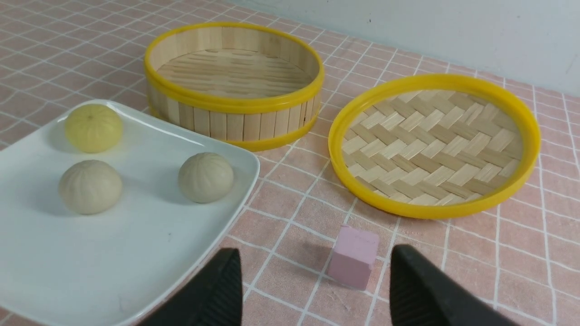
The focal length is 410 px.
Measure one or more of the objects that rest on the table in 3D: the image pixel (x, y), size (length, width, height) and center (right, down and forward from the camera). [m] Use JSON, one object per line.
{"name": "pink block", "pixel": [354, 253], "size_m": [0.034, 0.034, 0.035], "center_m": [0.053, 0.083, 0.347]}

